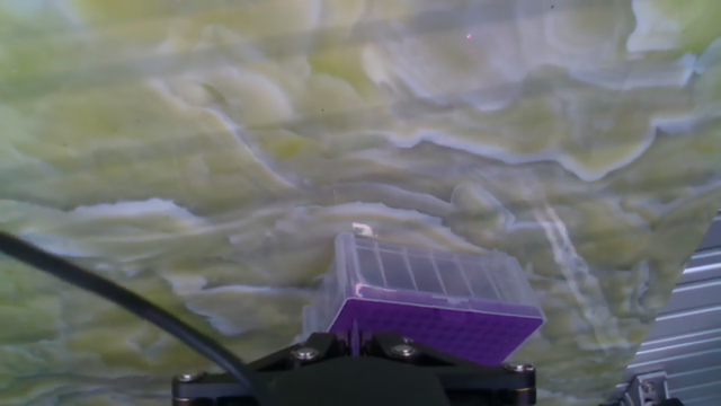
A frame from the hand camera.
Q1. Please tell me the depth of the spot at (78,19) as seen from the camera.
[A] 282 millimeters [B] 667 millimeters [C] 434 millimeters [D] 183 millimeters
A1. [D] 183 millimeters

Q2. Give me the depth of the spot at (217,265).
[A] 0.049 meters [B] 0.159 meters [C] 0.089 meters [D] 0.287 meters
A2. [D] 0.287 meters

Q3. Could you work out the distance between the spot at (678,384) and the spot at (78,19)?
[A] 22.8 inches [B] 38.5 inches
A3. [A] 22.8 inches

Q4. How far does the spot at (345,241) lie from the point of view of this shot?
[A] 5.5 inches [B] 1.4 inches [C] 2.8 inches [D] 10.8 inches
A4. [D] 10.8 inches

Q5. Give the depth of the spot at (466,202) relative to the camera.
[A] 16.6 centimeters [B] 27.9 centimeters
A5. [B] 27.9 centimeters

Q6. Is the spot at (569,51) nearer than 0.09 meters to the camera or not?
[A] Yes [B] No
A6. [B] No

